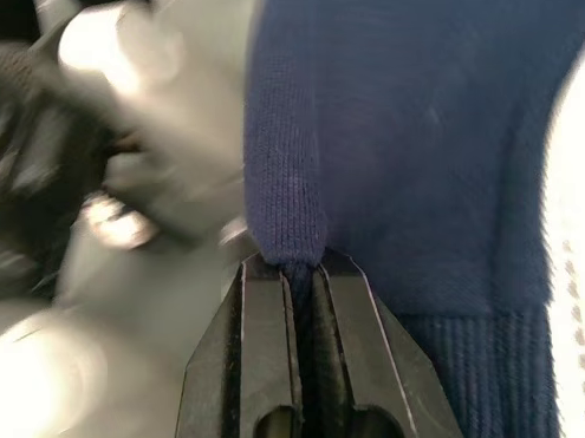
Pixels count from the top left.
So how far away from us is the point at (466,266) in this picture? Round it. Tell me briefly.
It's roughly 4 inches from the lens.
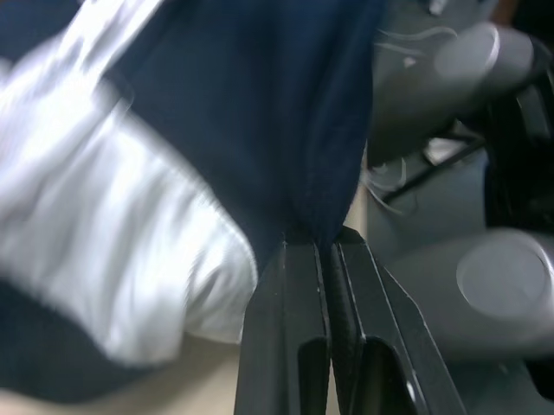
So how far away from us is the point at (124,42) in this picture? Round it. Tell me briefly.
It's roughly 6 inches from the lens.
